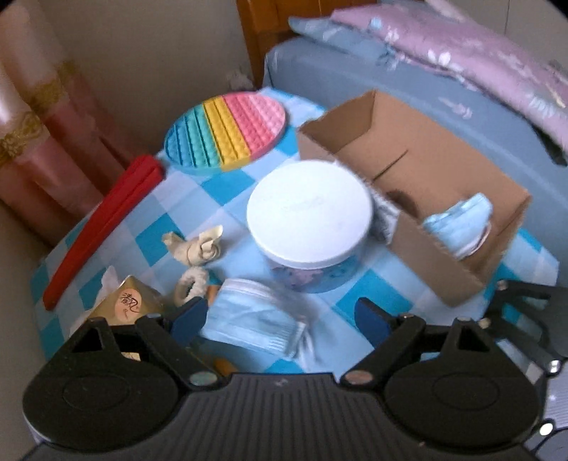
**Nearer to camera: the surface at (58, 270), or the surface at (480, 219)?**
surface at (480, 219)

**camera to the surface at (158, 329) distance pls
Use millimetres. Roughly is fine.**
81

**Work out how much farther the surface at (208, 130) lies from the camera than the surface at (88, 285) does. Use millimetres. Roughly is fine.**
99

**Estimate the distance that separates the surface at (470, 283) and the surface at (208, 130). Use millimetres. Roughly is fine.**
379

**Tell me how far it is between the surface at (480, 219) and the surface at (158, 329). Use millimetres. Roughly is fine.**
257

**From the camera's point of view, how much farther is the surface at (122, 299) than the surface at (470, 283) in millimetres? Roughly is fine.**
27

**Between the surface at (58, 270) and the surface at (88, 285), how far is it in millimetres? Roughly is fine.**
70

